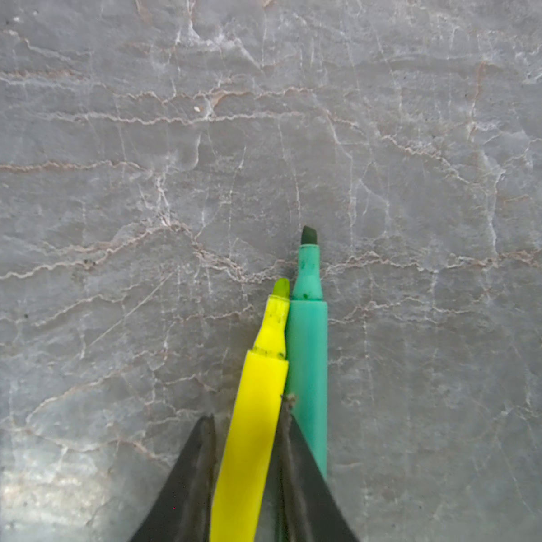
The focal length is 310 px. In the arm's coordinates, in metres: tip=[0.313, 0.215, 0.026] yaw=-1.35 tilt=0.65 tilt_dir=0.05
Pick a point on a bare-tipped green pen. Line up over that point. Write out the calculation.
Bare-tipped green pen: pixel (309, 351)
Going straight down, the gripper lands at: (239, 430)
Gap right in the picture ~ 0.024 m
Gap up in the picture ~ 0.022 m
Picture right, in the arm's axes = (cos(yaw), sin(yaw)) = (cos(-1.35), sin(-1.35)) = (0.219, -0.976)
Picture up, in the arm's axes = (-sin(yaw), cos(yaw)) = (0.976, 0.219)
Move = gap right * picture right + gap up * picture up = 0.024 * (0.219, -0.976) + 0.022 * (0.976, 0.219) = (0.027, -0.019) m
Goal = tip + move = (0.313, 0.215) + (0.027, -0.019) = (0.340, 0.196) m
Distance to move = sqrt(0.027**2 + (-0.019)**2) = 0.033 m
Already lined up (within 0.02 m)? 0.033 >= 0.02, so no
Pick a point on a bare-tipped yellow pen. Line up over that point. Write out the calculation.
Bare-tipped yellow pen: pixel (262, 375)
Going straight down, the gripper lands at: (239, 430)
Gap right in the picture ~ 0.008 m
Gap up in the picture ~ 0.016 m
Picture right, in the arm's axes = (cos(yaw), sin(yaw)) = (cos(-1.35), sin(-1.35)) = (0.219, -0.976)
Picture up, in the arm's axes = (-sin(yaw), cos(yaw)) = (0.976, 0.219)
Move = gap right * picture right + gap up * picture up = 0.008 * (0.219, -0.976) + 0.016 * (0.976, 0.219) = (0.017, -0.004) m
Goal = tip + move = (0.313, 0.215) + (0.017, -0.004) = (0.330, 0.211) m
Distance to move = sqrt(0.017**2 + (-0.004)**2) = 0.017 m
Already lined up (within 0.02 m)? 0.017 < 0.02, so yes
